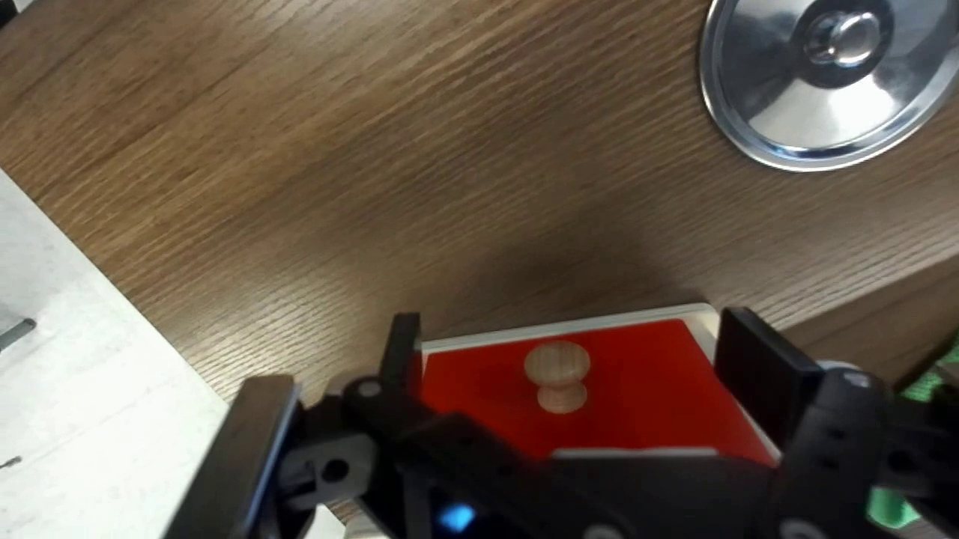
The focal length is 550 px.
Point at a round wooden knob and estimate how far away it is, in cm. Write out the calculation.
Location: (557, 360)
Edge pixels: (557, 340), (557, 413)
Size in the image = 413 - 340 = 73 px
True size: about 2.6 cm
Depth = focal length * true size / size in the image = 550 * 2.6 / 73 = 19.6 cm
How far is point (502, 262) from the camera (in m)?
0.239
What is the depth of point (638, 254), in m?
0.234
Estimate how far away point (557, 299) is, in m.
0.245
